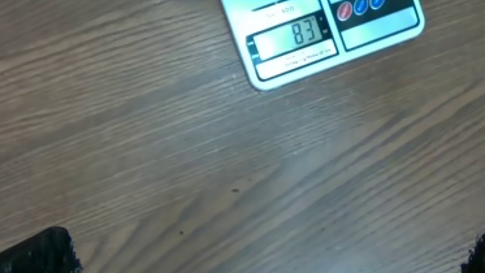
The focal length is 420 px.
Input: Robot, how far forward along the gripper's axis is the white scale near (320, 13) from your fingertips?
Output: approximately 26.4 centimetres
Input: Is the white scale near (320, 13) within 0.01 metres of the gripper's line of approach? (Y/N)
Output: N
